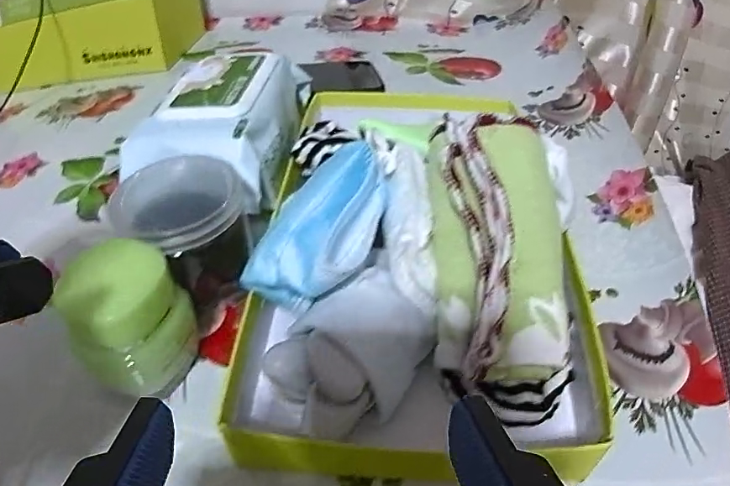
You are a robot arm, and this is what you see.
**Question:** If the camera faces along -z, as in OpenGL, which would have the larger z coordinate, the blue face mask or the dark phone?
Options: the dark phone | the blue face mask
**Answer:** the blue face mask

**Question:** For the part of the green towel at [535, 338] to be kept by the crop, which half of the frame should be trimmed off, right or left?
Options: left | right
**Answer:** left

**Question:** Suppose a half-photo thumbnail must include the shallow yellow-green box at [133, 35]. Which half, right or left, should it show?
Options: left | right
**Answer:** left

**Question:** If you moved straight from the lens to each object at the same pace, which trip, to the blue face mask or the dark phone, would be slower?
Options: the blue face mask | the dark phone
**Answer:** the dark phone

